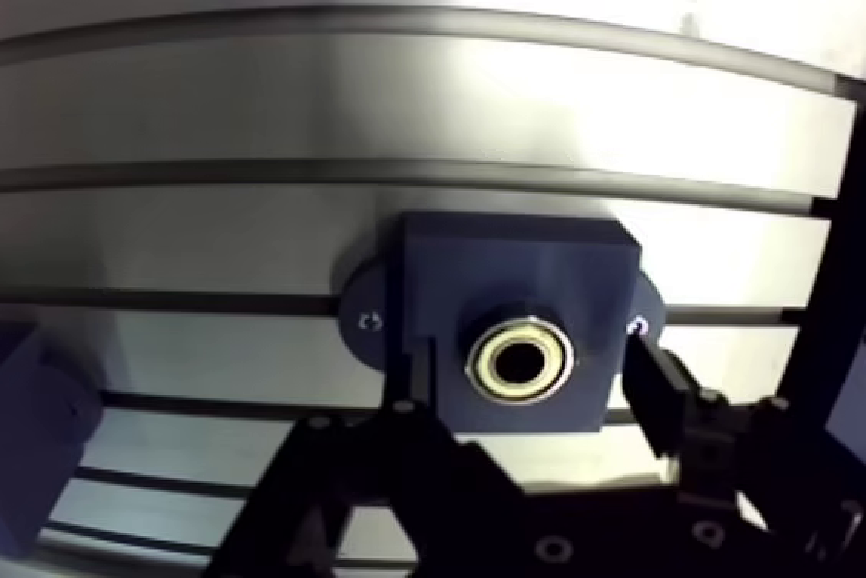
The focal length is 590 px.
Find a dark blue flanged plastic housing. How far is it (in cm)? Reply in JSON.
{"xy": [512, 262], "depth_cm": 17.8}
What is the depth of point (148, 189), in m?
0.188
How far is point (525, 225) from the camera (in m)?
0.187
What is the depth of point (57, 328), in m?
0.213
